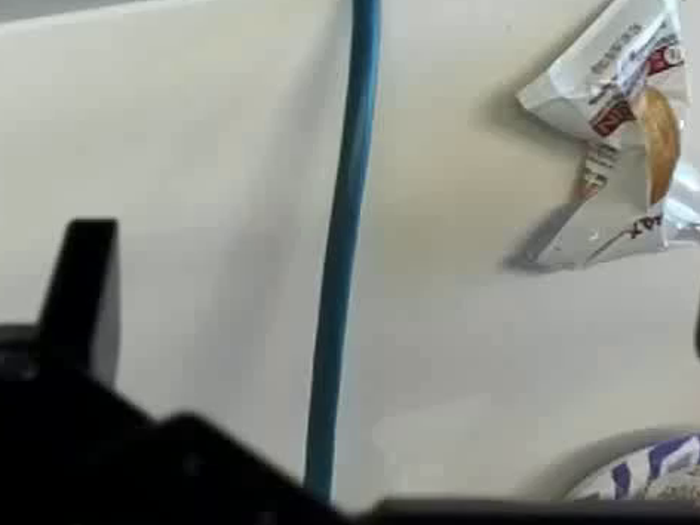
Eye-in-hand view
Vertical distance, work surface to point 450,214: 0.00 meters
